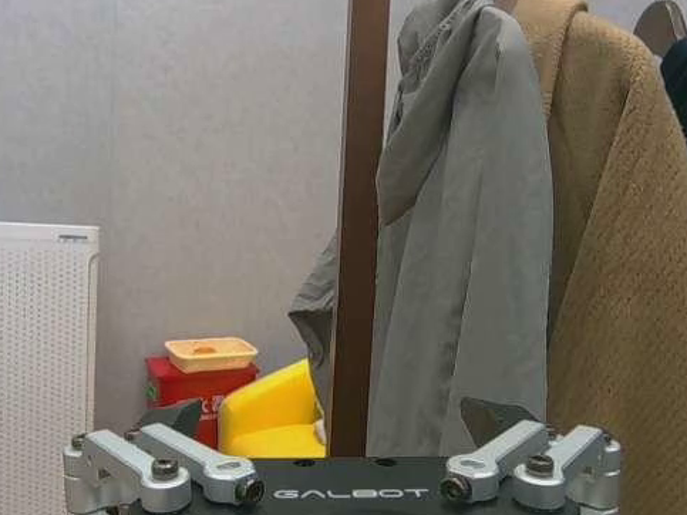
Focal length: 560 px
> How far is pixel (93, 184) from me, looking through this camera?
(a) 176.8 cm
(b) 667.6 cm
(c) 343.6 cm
(a)
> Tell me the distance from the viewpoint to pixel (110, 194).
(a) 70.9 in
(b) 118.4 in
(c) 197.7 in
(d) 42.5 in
(a)
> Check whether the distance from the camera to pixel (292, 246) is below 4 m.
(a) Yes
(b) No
(a)
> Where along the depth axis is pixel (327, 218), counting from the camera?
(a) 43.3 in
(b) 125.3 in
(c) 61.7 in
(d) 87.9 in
(d)
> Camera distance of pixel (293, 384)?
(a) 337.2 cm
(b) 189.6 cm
(b)
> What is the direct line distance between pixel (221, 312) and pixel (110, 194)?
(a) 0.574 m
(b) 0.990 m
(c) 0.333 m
(a)
